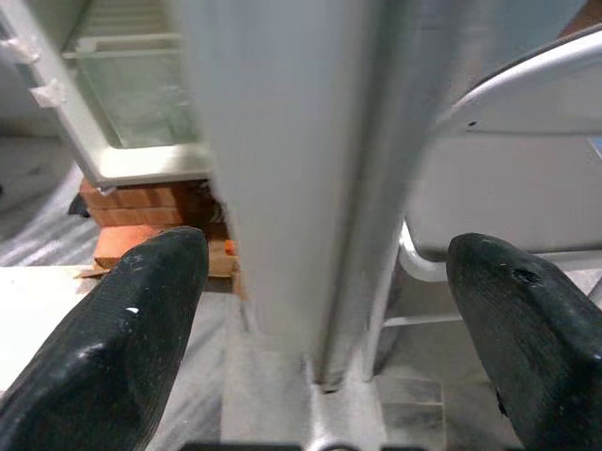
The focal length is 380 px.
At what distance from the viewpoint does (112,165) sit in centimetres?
78.2

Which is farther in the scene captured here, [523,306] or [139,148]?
[139,148]

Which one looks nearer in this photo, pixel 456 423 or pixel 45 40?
pixel 45 40

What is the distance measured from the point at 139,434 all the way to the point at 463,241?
0.267 ft

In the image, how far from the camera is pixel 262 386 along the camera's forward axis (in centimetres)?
75.2

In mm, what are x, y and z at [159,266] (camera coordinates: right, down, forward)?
(-28, 8, 72)

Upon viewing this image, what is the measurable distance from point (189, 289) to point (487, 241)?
0.227 feet

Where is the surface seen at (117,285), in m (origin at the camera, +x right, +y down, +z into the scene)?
(-0.033, 0.010, 0.066)

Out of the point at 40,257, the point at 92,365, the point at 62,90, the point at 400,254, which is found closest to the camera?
the point at 92,365

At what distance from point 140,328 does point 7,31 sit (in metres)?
0.67

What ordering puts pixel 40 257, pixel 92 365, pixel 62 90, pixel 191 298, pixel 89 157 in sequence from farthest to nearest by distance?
pixel 40 257 → pixel 89 157 → pixel 62 90 → pixel 191 298 → pixel 92 365

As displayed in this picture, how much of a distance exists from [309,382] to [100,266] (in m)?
0.54

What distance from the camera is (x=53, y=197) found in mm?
1029

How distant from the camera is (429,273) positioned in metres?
0.49

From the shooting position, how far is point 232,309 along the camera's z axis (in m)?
0.84

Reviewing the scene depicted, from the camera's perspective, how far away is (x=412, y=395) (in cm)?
74.0

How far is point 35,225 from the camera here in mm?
973

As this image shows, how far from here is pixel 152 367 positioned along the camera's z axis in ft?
0.22

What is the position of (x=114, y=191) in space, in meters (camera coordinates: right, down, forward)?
(-0.408, -0.074, 0.811)

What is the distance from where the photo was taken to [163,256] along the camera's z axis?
7.6 centimetres

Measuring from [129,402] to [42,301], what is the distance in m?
0.98

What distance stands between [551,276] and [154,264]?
74 mm
